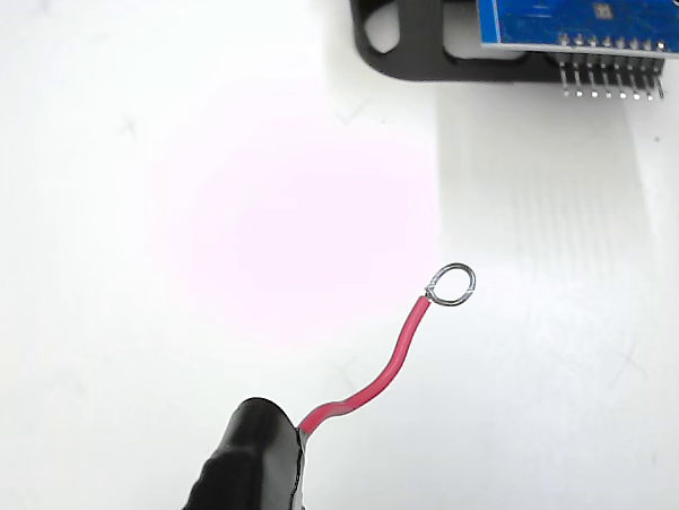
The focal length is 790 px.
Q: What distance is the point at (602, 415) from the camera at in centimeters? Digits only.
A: 25.7
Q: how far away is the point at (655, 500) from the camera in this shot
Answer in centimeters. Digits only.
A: 23.7
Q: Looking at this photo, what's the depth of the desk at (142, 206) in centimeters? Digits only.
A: 33.2
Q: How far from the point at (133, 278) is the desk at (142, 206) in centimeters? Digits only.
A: 3.6
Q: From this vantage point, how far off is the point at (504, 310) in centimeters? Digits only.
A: 28.4
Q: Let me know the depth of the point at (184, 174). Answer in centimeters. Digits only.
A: 33.8
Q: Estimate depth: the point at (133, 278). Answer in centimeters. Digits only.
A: 31.4
